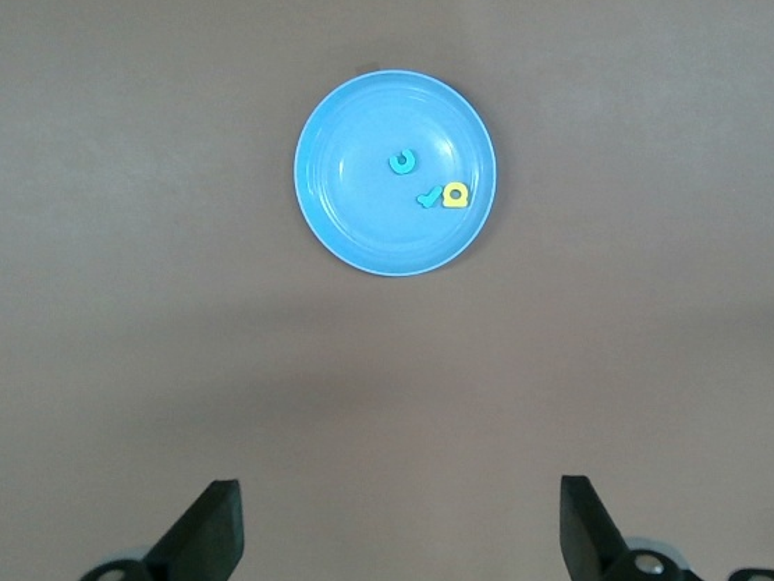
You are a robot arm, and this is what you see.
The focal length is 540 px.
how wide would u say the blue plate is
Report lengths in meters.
0.198
